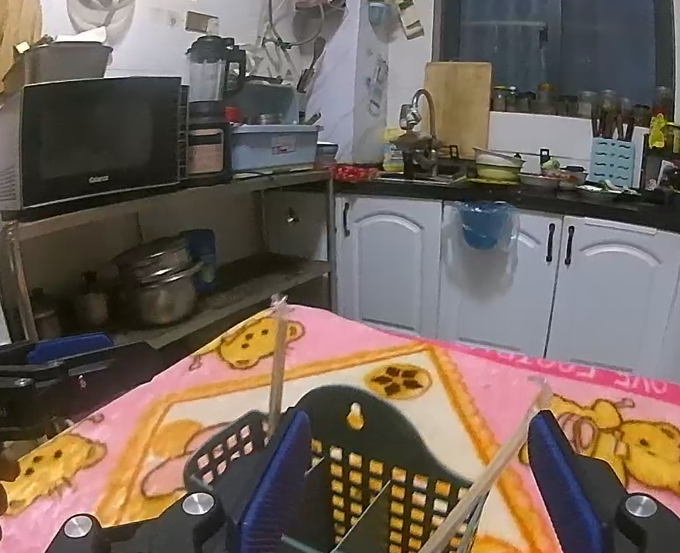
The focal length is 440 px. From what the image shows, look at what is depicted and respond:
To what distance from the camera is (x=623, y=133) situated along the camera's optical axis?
147.7 cm

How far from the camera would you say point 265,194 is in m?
1.817

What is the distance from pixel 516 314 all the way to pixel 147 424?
125.1cm

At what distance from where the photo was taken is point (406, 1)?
180.8cm

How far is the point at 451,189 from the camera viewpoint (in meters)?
1.404

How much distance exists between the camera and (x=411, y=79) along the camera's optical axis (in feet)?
6.361

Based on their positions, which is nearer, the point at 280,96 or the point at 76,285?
the point at 76,285

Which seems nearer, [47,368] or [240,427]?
[47,368]

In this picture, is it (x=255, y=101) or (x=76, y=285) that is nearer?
(x=76, y=285)

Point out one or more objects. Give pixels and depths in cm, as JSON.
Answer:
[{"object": "grey-green perforated utensil holder", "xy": [396, 526], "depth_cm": 25.5}]

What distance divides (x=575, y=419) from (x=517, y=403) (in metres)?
0.077

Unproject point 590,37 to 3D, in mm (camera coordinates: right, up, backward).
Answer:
(1080, 1136, -1536)

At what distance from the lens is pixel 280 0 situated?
1.635 m

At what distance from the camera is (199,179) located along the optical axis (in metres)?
1.146

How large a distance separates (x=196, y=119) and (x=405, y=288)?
0.946m

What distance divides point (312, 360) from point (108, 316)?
0.816 m

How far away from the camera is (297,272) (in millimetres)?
1566

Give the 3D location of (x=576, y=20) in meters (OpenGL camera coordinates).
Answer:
(1.023, 1.236, -1.555)
